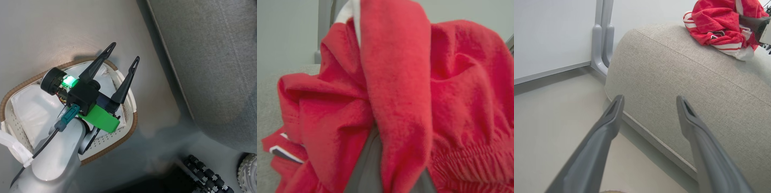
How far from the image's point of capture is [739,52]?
25.0cm

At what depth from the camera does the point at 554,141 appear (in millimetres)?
371

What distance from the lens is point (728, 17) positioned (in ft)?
0.80

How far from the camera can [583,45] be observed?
1.658 ft

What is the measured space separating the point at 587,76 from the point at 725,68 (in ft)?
1.82

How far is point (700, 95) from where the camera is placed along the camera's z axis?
0.24m

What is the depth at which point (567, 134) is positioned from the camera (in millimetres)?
396

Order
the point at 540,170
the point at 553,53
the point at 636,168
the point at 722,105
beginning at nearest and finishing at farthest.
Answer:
the point at 722,105
the point at 540,170
the point at 636,168
the point at 553,53

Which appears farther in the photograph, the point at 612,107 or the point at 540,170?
the point at 540,170

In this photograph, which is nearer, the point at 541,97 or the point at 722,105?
the point at 722,105

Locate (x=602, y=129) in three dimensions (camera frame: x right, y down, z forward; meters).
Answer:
(-0.022, 0.018, 0.073)

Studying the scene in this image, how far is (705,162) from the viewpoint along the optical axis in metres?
0.06

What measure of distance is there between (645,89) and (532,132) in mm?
345

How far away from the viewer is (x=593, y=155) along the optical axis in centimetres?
6.2

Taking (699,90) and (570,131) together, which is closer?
(699,90)

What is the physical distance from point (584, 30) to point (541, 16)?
14.2 centimetres

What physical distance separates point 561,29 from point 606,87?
239mm

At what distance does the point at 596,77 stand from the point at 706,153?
62.9cm

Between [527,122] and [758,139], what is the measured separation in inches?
22.08

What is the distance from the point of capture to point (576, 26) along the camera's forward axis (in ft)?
1.44

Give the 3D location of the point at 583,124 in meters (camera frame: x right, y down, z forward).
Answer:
(-0.191, 0.091, 0.434)

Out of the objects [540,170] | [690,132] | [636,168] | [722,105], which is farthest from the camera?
[636,168]

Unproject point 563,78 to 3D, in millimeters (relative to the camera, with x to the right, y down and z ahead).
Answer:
(-335, -76, 557)
